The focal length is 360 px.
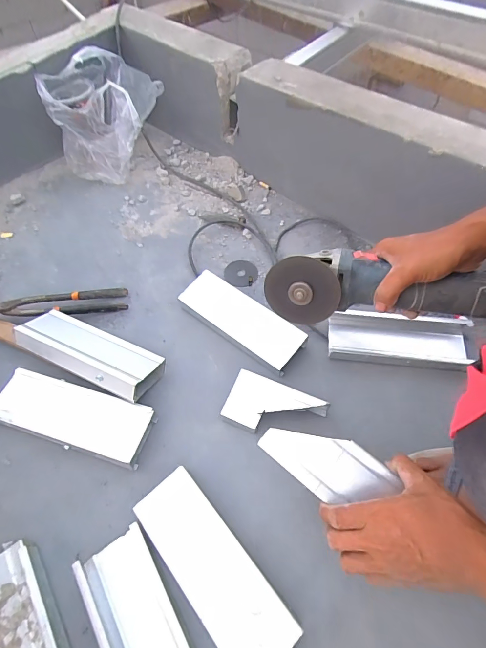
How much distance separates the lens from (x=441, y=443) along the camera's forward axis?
1.642 ft

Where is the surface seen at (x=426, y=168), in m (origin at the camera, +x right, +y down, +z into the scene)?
(0.298, -0.253, 0.577)

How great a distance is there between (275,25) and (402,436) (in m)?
1.89

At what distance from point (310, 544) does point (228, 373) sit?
0.825ft

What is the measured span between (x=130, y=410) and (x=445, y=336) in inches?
20.30

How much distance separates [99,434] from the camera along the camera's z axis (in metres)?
0.49

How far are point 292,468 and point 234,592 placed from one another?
0.14m

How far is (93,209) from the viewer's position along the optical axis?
2.617 ft

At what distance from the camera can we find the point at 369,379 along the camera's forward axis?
0.56 meters

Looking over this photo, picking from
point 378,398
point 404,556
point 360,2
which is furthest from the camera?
point 360,2

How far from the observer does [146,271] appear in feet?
2.30

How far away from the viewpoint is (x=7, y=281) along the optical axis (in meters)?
0.70

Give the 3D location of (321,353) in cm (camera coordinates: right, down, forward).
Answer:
(12.7, 4.7, 58.2)

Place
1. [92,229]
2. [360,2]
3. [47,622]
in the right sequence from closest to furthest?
[47,622] < [92,229] < [360,2]

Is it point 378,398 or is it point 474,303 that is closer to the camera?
point 474,303

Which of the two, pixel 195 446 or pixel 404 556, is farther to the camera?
pixel 195 446

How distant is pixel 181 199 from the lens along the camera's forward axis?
0.82 m

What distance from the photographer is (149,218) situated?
2.572ft

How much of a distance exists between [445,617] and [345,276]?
1.278 feet

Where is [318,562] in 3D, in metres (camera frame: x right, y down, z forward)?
(0.089, 0.281, 0.432)

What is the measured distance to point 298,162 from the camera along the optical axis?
75.1cm

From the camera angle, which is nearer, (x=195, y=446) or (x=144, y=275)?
(x=195, y=446)

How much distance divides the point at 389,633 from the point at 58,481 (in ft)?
1.44
